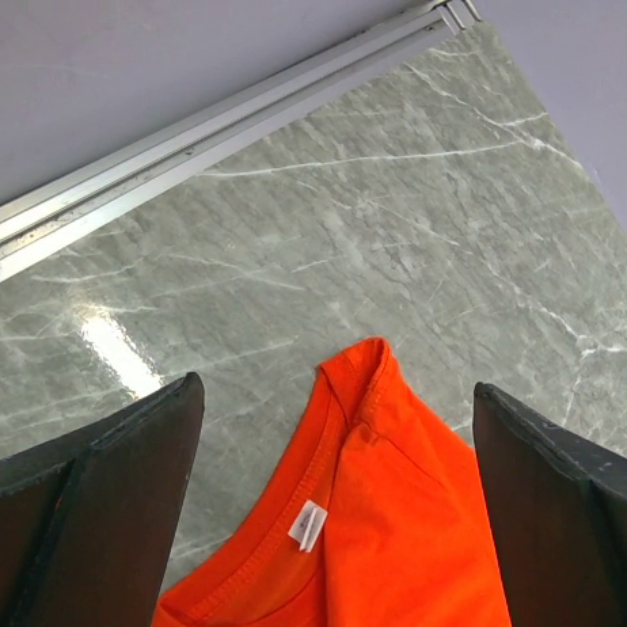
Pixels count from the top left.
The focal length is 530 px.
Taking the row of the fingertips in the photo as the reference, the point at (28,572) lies below it.
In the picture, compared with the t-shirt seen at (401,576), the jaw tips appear higher.
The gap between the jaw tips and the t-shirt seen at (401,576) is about 11 in.
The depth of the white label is 13 in.
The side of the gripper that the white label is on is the left.
